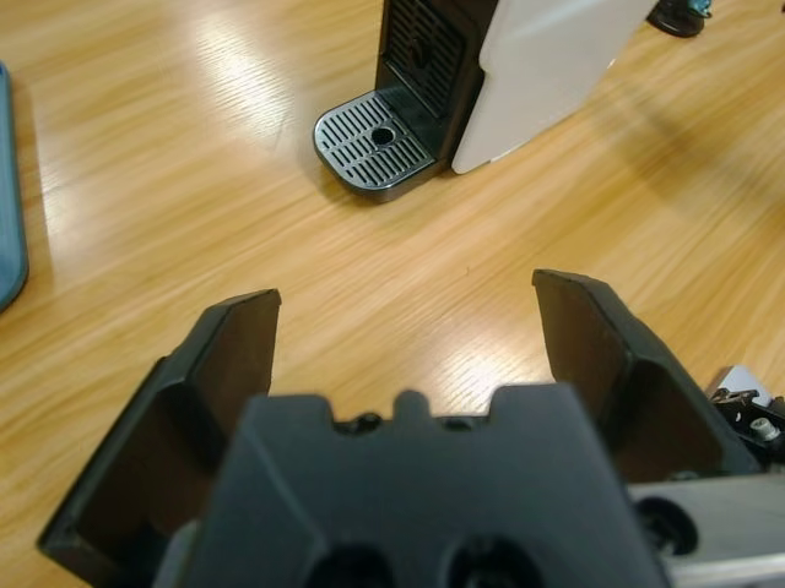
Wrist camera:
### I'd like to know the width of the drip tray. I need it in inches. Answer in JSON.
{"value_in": 3.3}

